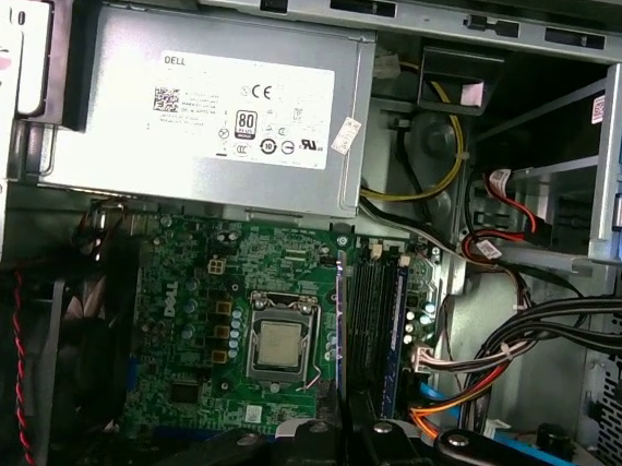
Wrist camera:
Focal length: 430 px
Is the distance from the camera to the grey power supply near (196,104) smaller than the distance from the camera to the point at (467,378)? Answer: Yes.
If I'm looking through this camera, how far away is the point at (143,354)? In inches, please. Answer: About 12.7 in.
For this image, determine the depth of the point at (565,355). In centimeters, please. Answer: About 36.3 cm.
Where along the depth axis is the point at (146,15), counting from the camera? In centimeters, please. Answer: About 17.8 cm.
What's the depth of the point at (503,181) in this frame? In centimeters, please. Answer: About 27.2 cm.
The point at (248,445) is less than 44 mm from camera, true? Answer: No.
